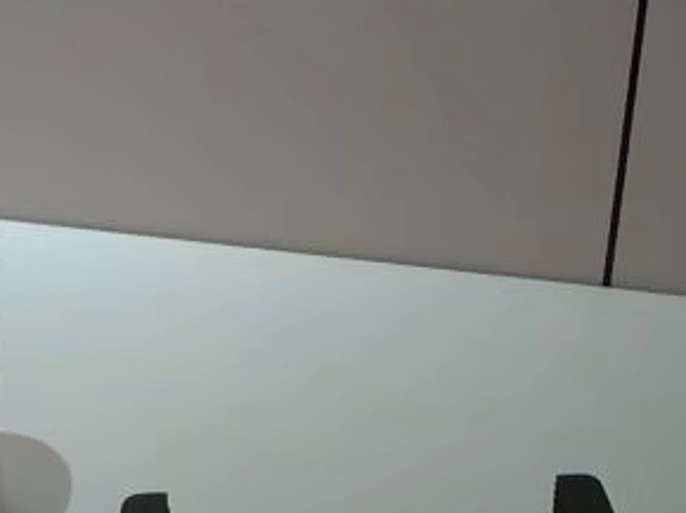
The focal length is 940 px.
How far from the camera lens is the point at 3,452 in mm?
405

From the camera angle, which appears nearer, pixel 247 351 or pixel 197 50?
pixel 247 351

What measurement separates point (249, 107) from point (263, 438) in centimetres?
20.2

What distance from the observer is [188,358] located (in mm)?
470

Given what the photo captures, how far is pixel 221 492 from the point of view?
0.390m

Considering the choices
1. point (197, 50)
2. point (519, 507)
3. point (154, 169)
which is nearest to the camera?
point (519, 507)

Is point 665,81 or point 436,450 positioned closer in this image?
point 436,450

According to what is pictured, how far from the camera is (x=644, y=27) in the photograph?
45.3 cm

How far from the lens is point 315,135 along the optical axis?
530 mm

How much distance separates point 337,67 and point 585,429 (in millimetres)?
229

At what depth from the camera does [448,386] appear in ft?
1.485

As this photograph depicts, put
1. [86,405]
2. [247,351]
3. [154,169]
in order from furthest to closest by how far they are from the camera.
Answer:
[154,169] > [247,351] > [86,405]

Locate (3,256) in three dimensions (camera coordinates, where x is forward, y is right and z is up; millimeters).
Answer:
(563, -206, 0)

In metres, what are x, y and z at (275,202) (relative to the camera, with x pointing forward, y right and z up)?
(0.559, -0.040, 0.033)

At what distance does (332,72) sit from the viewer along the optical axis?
508 mm

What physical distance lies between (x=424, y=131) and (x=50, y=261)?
0.776 ft

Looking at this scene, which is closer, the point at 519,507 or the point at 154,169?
the point at 519,507

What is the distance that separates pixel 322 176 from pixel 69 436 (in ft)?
0.686

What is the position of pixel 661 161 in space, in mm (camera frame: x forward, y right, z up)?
(485, 166, 49)

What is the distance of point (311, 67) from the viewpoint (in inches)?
20.08

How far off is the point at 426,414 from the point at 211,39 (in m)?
0.239

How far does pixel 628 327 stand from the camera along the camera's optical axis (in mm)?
493

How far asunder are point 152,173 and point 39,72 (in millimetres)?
90
